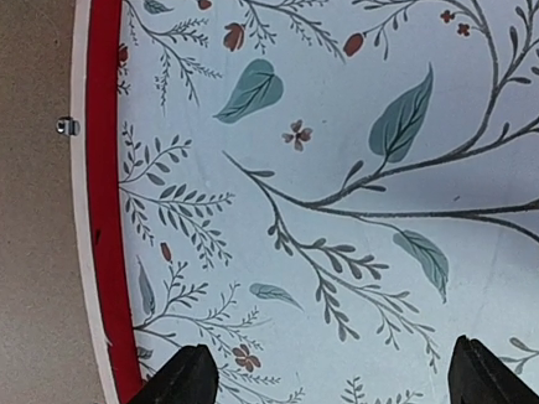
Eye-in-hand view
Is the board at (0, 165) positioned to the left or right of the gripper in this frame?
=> left
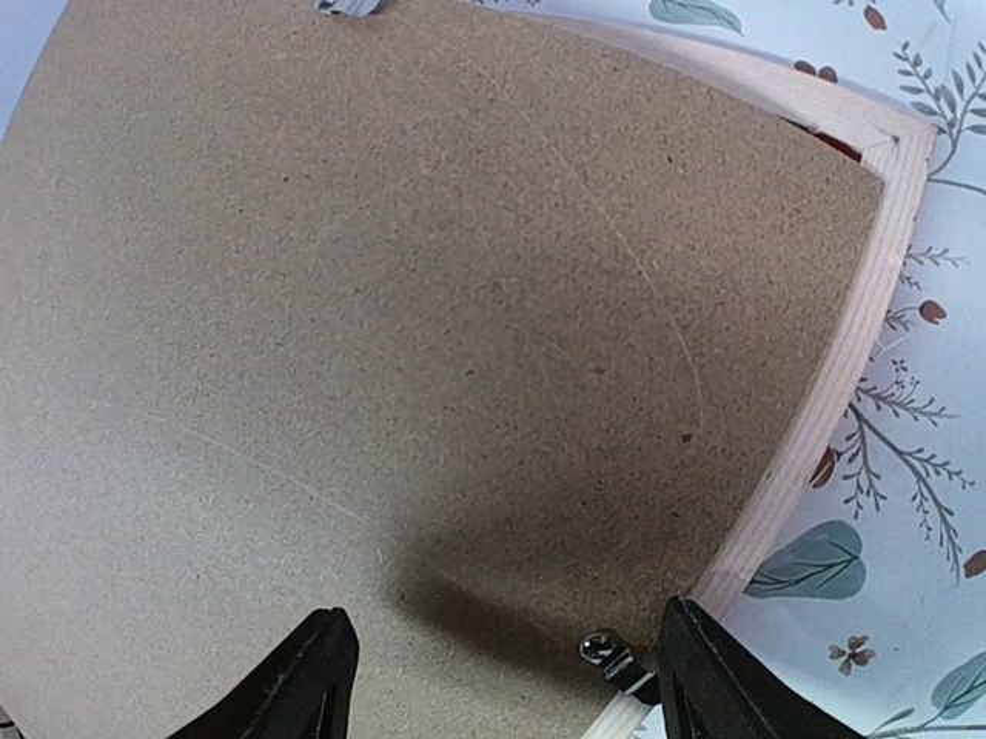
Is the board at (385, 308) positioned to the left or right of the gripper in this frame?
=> left
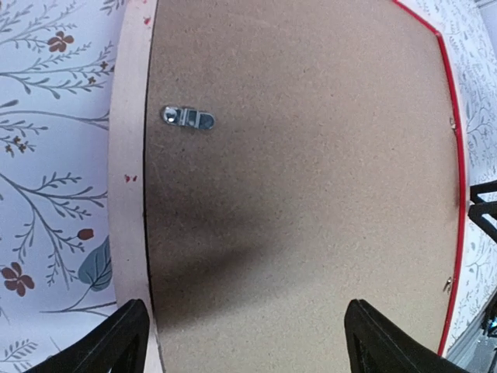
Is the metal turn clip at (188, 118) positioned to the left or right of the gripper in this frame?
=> left
